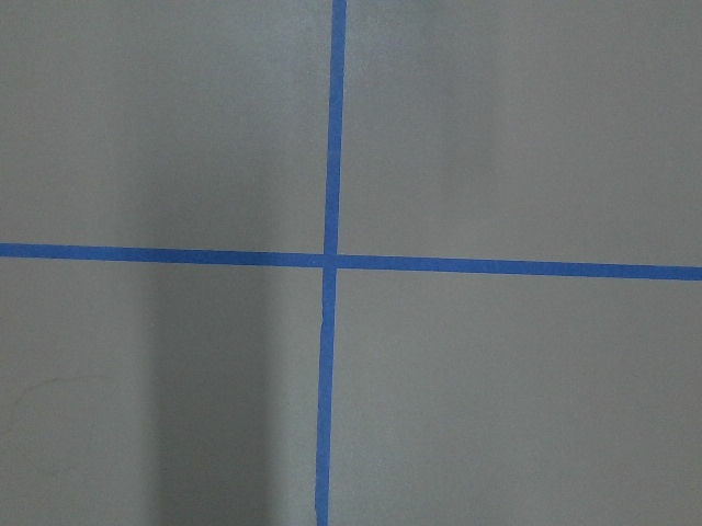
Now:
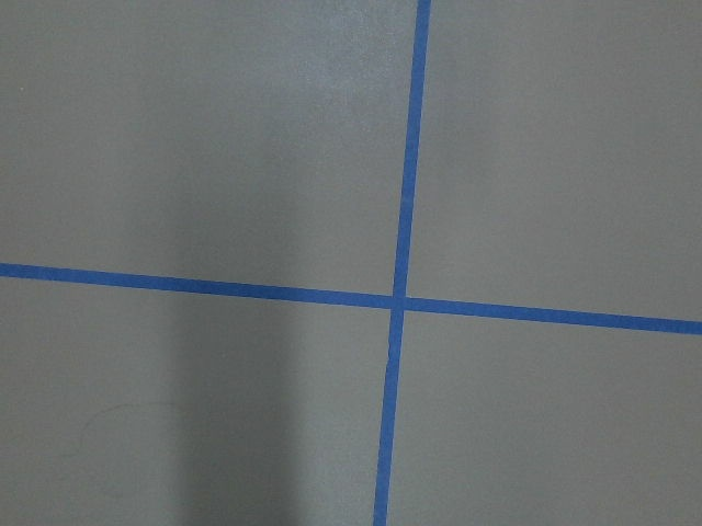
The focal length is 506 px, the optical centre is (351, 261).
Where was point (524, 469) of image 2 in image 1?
[468, 424]
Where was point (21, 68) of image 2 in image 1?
out of view
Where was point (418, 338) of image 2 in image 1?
[353, 296]
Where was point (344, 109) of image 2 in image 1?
[264, 61]
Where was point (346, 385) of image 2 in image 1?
[280, 348]
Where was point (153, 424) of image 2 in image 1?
[84, 398]
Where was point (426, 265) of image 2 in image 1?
[357, 221]
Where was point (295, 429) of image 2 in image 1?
[231, 395]
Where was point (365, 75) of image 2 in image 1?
[284, 24]
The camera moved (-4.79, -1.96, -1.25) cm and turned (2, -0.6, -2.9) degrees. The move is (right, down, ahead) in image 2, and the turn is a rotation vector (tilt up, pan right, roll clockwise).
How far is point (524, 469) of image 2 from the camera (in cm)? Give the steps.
Same point in image 1: (468, 424)
Lens distortion: small
Without the rotation = (468, 424) rotated by (-2, 0.6, 2.9) degrees = (466, 450)
Shift in x = 466 - 524 = -58 px
Pixels from centre = 466 - 351 = 115 px
Depth = (focal length × move right - pixels from centre × move ahead) / shift = (506 × (-4.79) - 115 × (-1.25)) / (-58) = (-2423.74 - (-143.75)) / (-58) = -2279.99 / (-58) = 39.3 cm
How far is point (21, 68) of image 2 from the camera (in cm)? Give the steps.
Same point in image 1: out of view, so can't triangulate
Depth ≈ 38.6 cm
